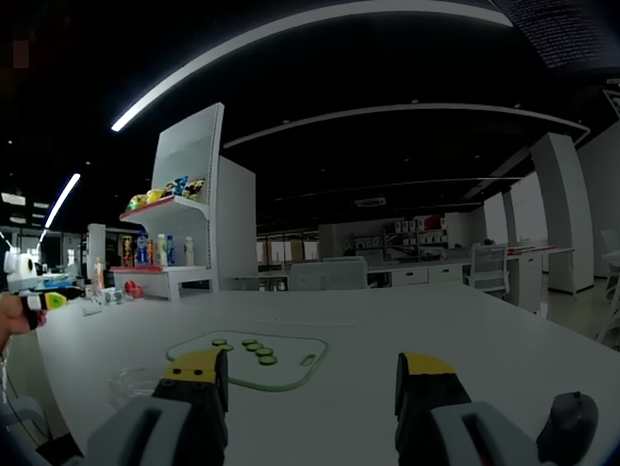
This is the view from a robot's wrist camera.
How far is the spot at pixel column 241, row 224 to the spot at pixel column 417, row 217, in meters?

About 4.43 meters.

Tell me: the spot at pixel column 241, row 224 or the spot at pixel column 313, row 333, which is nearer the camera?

The spot at pixel column 313, row 333.

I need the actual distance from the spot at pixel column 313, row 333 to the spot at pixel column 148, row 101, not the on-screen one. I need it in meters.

About 2.68 meters.

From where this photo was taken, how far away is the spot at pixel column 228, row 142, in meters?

About 3.35 meters.

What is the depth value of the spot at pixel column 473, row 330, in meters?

About 0.35 meters.

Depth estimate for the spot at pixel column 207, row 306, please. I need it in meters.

About 0.85 meters.

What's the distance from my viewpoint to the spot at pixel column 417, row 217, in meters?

About 5.60 meters.

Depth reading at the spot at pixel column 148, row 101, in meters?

About 1.72 meters.

